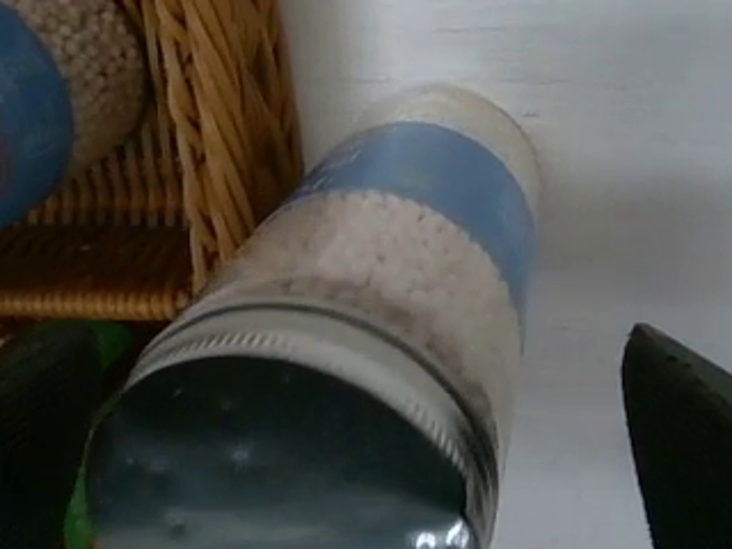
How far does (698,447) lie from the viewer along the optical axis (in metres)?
0.109

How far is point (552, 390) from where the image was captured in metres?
0.272

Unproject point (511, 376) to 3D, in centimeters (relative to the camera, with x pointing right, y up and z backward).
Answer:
(2.4, -1.7, -15.0)

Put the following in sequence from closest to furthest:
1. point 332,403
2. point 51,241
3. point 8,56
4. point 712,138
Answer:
point 332,403
point 8,56
point 712,138
point 51,241

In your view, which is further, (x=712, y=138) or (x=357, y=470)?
(x=712, y=138)

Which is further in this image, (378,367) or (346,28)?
(346,28)

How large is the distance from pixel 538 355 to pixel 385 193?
122 millimetres

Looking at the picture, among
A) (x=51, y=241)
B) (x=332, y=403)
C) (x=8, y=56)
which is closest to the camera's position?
(x=332, y=403)

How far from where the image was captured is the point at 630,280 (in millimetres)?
253

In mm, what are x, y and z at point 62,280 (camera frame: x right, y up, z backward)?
(-78, -1, -234)

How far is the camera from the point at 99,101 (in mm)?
225

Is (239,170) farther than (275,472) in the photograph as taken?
Yes

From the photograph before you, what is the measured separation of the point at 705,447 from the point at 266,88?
0.158 metres

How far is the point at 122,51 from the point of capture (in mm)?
238

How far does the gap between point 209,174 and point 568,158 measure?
0.100 m

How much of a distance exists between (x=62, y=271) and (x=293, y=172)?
0.067 m

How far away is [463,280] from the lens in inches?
5.79

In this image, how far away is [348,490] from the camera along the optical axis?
11.8 cm

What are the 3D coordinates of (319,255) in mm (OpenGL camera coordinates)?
(-7, 3, -141)

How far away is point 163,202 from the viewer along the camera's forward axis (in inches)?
10.55

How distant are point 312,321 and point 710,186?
15.5 cm

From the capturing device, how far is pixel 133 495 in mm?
127

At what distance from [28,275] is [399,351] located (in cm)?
14.9
